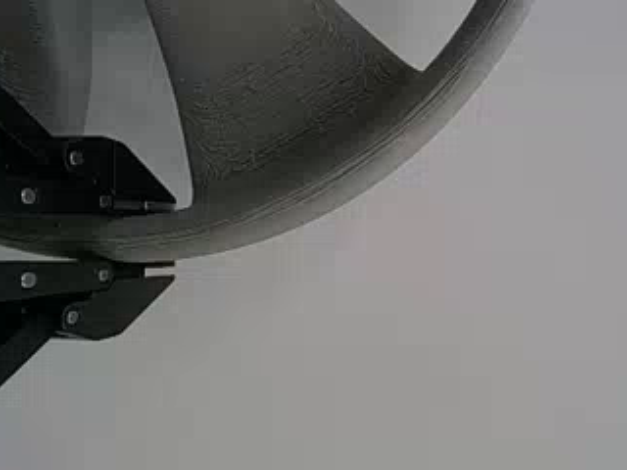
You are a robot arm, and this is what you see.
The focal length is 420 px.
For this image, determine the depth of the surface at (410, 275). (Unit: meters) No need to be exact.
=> The surface at (410, 275) sits about 0.22 meters away.
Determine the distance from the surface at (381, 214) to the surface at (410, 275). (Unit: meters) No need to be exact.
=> roughly 0.04 meters
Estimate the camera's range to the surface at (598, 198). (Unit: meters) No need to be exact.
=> Its depth is about 0.21 meters.
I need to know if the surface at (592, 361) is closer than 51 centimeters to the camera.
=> Yes.
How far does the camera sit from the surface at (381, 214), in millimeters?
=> I'd estimate 223 millimeters.
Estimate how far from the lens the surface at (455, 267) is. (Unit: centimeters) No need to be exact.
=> Around 22 centimeters.
